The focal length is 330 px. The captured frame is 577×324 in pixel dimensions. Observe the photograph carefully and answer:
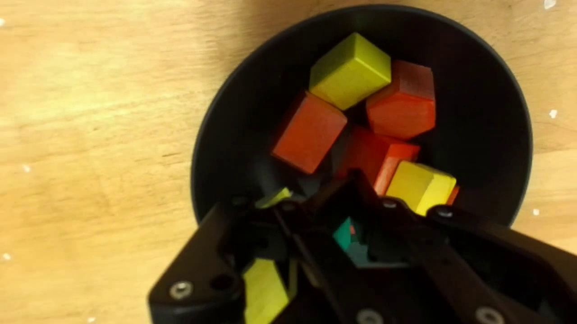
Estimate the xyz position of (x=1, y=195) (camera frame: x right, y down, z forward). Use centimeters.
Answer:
(-19.2, 2.1, 22.1)

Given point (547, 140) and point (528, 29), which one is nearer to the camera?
point (528, 29)

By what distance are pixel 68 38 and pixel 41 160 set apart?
0.268 ft

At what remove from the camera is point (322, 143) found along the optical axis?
19.2cm

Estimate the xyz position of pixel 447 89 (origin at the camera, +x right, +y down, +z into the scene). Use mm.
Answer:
(89, -42, 188)

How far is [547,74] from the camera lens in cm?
21.9

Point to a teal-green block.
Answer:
(344,234)

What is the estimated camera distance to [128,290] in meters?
0.253

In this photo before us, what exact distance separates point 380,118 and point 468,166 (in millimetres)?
64

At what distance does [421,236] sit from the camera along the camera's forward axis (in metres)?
0.100

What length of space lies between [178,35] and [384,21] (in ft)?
0.386

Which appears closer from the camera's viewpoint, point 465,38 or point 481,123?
point 465,38

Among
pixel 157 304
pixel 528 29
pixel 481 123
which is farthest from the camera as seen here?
pixel 528 29

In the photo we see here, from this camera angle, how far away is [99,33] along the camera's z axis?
0.192 meters

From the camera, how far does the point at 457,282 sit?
78 millimetres

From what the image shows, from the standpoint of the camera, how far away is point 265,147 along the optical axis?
21.2 cm

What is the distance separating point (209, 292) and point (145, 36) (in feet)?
0.547

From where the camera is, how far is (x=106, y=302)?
255 millimetres
